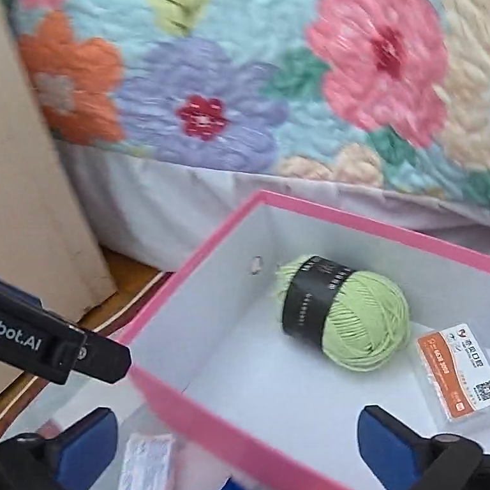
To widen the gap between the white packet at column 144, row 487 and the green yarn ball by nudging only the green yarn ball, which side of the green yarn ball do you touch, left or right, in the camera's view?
left
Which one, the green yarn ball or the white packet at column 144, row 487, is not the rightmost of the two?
the white packet
